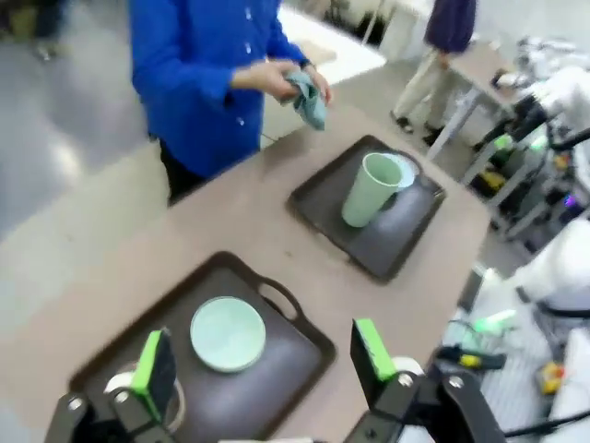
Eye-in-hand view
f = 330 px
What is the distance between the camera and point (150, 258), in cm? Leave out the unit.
58.7
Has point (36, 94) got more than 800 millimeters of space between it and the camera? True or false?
true
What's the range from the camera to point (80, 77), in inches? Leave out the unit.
85.1
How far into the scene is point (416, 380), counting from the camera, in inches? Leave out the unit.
3.6
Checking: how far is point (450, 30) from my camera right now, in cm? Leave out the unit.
170.1
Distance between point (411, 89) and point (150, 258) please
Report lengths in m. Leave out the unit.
2.470
